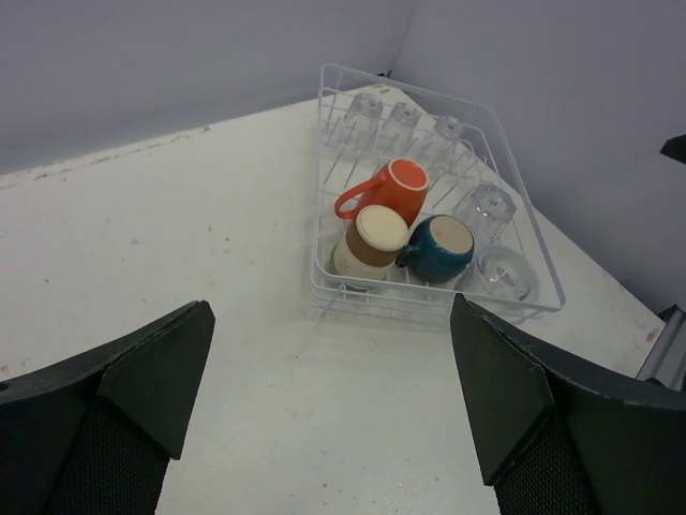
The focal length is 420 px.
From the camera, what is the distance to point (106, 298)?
0.450 meters

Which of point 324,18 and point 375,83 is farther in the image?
point 375,83

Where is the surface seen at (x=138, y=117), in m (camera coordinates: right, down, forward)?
(-0.313, -0.212, 0.614)

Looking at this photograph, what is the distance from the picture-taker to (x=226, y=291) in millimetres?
497

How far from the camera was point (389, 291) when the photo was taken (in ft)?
1.863

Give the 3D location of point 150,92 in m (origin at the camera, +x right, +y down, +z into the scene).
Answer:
(-0.287, -0.242, 0.597)

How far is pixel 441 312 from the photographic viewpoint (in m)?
0.571

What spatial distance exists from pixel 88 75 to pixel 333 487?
1.860 feet

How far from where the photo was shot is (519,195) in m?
0.798

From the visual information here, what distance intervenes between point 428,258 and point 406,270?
5.9 centimetres

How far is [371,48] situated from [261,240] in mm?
533

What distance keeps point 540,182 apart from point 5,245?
842mm

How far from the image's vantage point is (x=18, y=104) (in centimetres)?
49.7

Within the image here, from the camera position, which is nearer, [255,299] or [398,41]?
[255,299]

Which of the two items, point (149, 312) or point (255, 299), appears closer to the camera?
point (149, 312)

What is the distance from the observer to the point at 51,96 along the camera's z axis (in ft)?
1.685

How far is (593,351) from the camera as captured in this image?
2.022ft

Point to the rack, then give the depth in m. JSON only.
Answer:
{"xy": [323, 161], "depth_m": 0.681}
